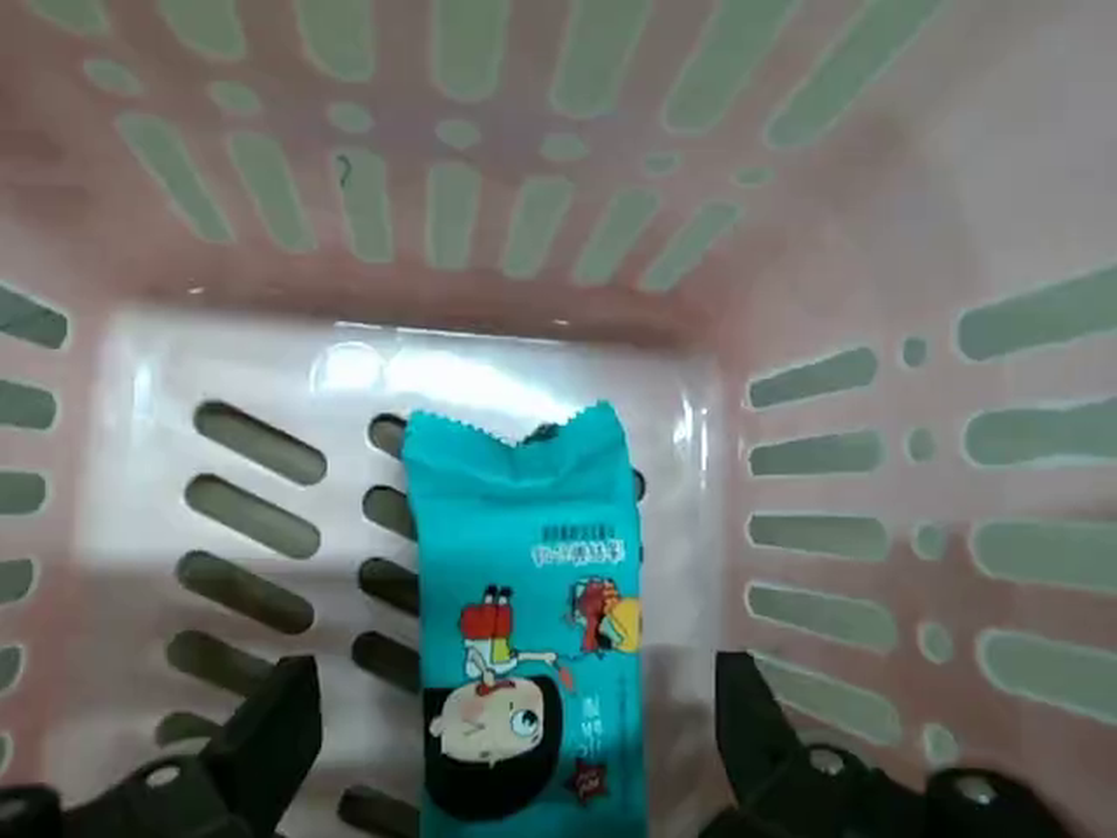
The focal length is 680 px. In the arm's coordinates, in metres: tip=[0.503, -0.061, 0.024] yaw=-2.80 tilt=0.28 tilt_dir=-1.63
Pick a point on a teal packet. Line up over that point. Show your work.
Teal packet: pixel (529, 524)
Spot straight below the gripper: (524, 658)
Gap right in the picture ≈ 0.000 m
Gap up in the picture ≈ 0.031 m
Picture right, in the arm's axes = (cos(yaw), sin(yaw)) = (cos(-2.80), sin(-2.80)) = (-0.942, -0.335)
Picture up, in the arm's axes = (-sin(yaw), cos(yaw)) = (0.335, -0.942)
Move = gap right * picture right + gap up * picture up = 0.000 * (-0.942, -0.335) + 0.031 * (0.335, -0.942) = (0.010, -0.029) m
New position = tip + move = (0.503, -0.061) + (0.010, -0.029) = (0.513, -0.090) m
Distance to move = sqrt(0.010^2 + (-0.029)^2) = 0.031 m
Lined up already (within 0.02 m)? 0.031 >= 0.02, so no
